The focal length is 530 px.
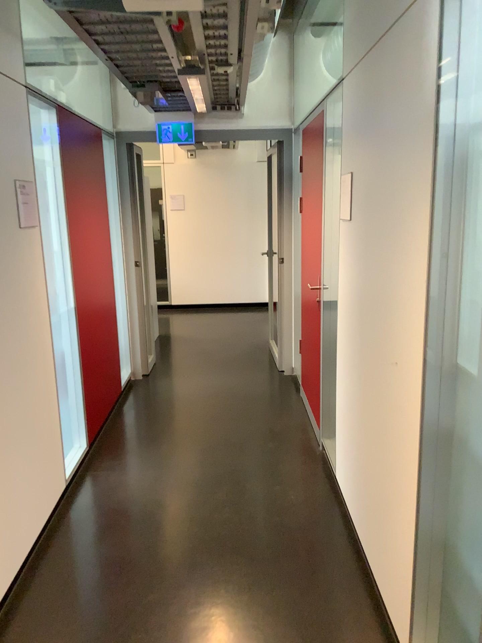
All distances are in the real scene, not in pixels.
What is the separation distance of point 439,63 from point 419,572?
1.51 meters

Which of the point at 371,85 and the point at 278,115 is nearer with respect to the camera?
the point at 371,85

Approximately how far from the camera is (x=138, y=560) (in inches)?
95.7

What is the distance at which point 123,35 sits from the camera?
238cm

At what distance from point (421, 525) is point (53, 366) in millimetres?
1830

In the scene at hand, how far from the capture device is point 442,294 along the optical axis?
4.91ft

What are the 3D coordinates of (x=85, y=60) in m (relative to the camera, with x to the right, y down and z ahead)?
(-1.24, -2.04, 4.28)

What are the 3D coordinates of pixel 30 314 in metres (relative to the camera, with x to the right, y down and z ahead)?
(-0.95, 0.00, 2.41)

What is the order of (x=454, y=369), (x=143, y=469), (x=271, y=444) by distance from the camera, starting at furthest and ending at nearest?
(x=271, y=444), (x=143, y=469), (x=454, y=369)

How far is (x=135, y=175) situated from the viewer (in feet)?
15.6

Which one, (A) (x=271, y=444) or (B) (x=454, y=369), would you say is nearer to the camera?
(B) (x=454, y=369)

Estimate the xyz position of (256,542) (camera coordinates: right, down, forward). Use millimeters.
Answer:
(76, 1083, 2535)

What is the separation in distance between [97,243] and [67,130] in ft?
2.63

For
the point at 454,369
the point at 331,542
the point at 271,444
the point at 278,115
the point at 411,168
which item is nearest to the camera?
the point at 454,369

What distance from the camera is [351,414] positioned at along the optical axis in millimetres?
2518

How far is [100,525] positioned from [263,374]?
8.01ft

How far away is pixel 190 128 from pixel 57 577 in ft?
11.4

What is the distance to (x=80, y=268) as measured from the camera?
3.42m

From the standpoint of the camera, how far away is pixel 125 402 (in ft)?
14.5

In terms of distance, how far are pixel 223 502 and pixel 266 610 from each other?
0.79 metres

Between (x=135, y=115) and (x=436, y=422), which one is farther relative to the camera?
(x=135, y=115)

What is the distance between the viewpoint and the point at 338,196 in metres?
2.80

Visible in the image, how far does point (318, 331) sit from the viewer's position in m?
3.39
